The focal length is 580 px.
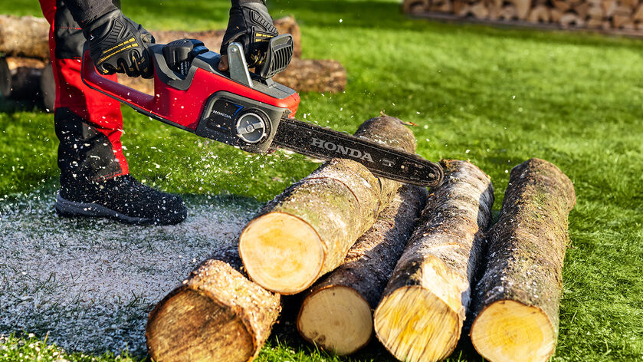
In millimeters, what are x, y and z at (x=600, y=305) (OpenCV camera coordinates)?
(1358, 606, 2850)

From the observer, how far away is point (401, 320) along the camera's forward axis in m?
2.13

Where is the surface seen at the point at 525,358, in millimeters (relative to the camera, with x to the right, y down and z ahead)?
(757, 659, 2173)

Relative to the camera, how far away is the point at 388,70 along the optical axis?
25.9 feet

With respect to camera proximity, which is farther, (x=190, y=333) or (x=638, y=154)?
(x=638, y=154)

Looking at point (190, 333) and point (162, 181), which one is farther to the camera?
point (162, 181)

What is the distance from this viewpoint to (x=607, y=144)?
5.54 m

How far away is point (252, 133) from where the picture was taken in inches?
105

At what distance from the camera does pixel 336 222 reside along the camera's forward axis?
230 centimetres

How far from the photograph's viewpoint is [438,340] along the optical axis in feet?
7.08

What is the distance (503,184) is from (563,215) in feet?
3.76

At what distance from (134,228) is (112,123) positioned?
604 millimetres

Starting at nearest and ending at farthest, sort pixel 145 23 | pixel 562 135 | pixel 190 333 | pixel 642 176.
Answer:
1. pixel 190 333
2. pixel 642 176
3. pixel 562 135
4. pixel 145 23

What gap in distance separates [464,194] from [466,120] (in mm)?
3075

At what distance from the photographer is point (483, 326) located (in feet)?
7.13

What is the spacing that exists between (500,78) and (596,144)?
2727mm

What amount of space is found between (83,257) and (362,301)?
1.54 m

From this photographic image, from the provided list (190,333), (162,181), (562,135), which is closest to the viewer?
(190,333)

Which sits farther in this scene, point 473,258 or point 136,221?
point 136,221

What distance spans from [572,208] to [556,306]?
1.97 meters

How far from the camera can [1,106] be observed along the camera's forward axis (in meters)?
5.24

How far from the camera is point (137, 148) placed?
433 centimetres

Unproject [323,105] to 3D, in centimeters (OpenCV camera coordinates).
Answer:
(2, -76, 591)
